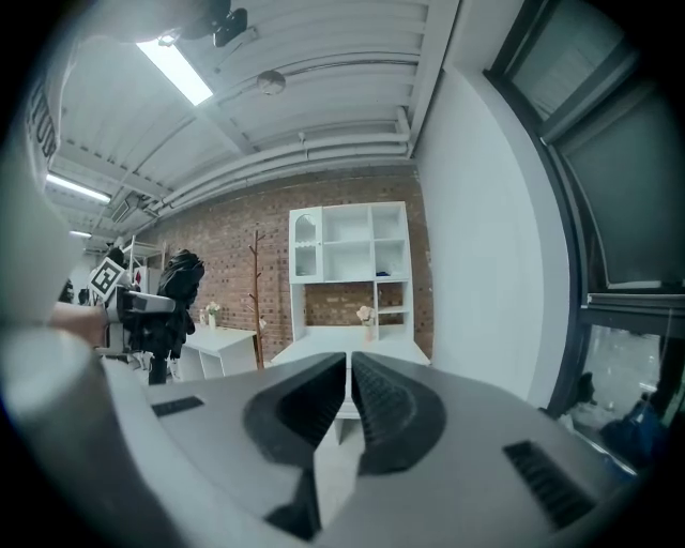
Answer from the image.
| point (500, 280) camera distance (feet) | 2.1 |
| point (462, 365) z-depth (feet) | 3.1 |
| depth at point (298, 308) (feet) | 4.6 |
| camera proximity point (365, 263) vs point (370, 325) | point (370, 325) |
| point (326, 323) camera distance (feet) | 5.2 |
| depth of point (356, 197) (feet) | 5.3 |
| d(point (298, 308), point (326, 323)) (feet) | 1.2 |
